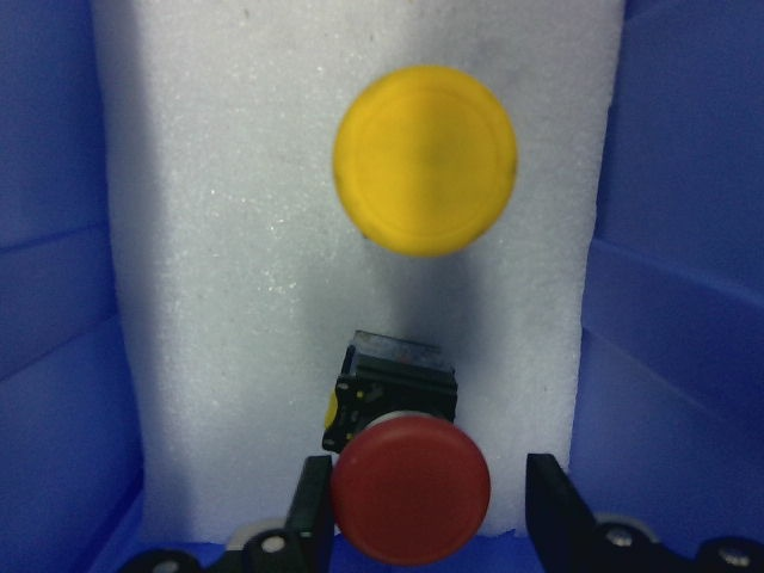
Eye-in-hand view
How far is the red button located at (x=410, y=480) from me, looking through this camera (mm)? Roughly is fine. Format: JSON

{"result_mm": 133}

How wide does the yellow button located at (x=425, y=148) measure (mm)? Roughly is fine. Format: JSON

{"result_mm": 38}

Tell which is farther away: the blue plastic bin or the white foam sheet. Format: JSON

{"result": "white foam sheet"}

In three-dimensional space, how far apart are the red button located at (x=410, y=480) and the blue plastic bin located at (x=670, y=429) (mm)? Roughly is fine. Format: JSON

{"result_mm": 76}

